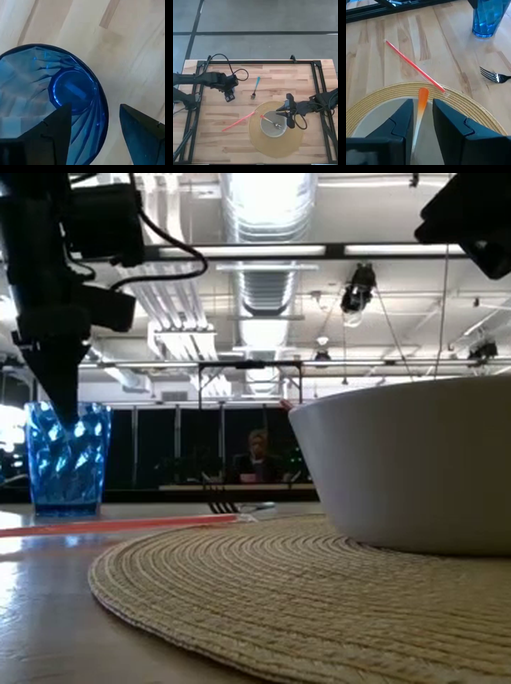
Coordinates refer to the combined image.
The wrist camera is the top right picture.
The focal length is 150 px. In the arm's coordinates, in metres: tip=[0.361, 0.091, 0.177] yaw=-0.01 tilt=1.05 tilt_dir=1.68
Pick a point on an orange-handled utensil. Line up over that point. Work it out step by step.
Orange-handled utensil: at (421, 101)
Going straight down, the gripper lands at: (441, 160)
Error right in the image ≈ -0.019 m
Error up in the image ≈ 0.075 m
Image right, in the arm's axes = (cos(yaw), sin(yaw)) = (cos(-0.01), sin(-0.01)) = (1.000, -0.010)
Image up, in the arm's axes = (-sin(yaw), cos(yaw)) = (0.010, 1.000)
Move = error right × image right + error up × image up = -0.019 × (1.000, -0.010) + 0.075 × (0.010, 1.000) = (-0.018, 0.075) m
Target = tip + move = (0.361, 0.091) + (-0.018, 0.075) = (0.343, 0.166) m
Length of the move = √((-0.018)² + 0.075²) = 0.077 m
Lined up to begin with (within 0.02 m)? 0.077 ≥ 0.02, so no
